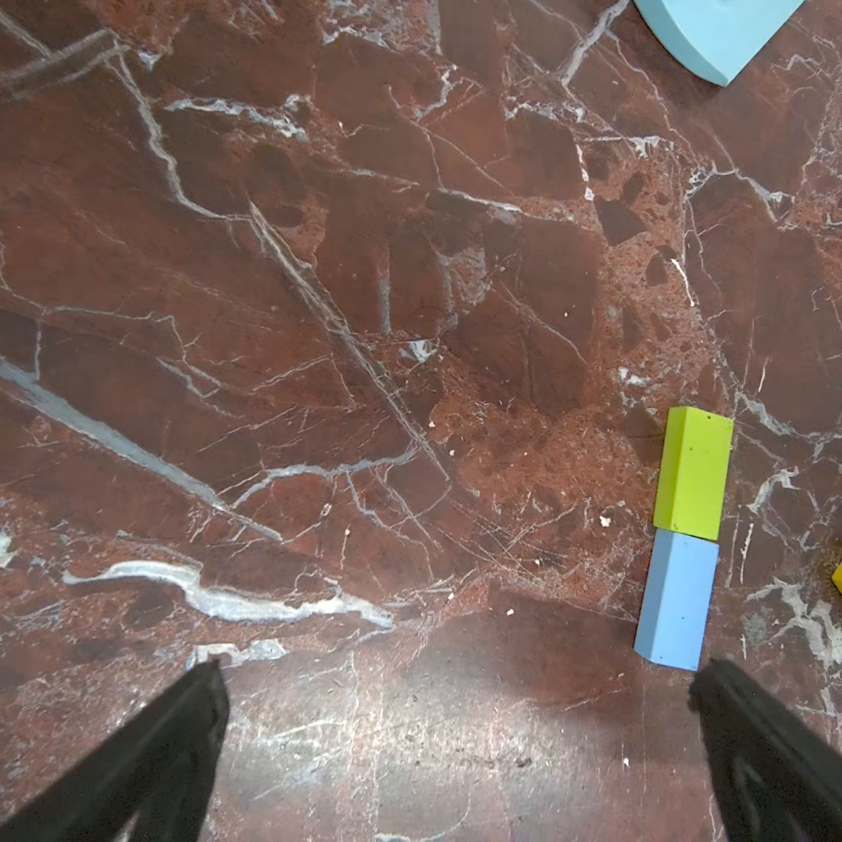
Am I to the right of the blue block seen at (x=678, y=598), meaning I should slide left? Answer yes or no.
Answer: no
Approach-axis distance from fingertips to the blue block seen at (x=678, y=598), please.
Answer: 109 millimetres
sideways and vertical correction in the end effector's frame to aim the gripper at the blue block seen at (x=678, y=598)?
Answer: 107 millimetres right / 92 millimetres down
